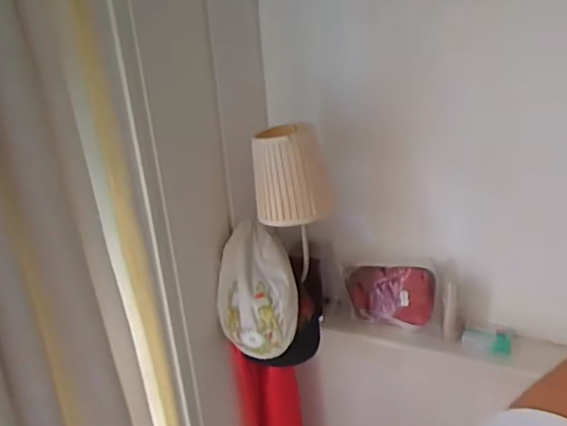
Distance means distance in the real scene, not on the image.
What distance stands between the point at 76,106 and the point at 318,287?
75.8 cm

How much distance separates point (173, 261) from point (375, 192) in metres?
0.47

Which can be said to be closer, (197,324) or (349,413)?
(197,324)

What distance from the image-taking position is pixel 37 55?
398 mm

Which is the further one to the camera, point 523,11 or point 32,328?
point 523,11

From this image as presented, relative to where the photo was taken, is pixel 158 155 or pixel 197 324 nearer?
pixel 158 155

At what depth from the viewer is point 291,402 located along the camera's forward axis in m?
1.30

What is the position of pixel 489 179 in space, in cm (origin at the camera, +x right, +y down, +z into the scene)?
(40.9, -6.7, 101.5)

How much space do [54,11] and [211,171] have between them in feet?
1.84

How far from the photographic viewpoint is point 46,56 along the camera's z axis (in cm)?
41.4

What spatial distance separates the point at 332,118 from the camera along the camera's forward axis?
1.05 meters

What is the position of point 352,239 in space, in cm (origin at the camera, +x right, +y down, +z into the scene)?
(15.6, 6.0, 116.0)

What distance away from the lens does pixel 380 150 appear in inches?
42.58

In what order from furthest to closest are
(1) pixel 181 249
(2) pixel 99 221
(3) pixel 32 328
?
1. (1) pixel 181 249
2. (2) pixel 99 221
3. (3) pixel 32 328

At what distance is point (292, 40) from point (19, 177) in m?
0.90

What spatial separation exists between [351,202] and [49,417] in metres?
0.78

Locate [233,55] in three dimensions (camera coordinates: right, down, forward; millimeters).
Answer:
(-100, -312, 1016)

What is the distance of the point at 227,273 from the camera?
1.01m

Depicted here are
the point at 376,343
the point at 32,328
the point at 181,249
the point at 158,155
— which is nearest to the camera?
the point at 32,328

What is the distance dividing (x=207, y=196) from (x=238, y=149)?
0.13m

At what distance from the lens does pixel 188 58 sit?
0.88 m

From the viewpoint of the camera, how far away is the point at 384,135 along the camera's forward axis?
107.1 cm

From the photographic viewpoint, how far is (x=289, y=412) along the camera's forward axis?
1.30m
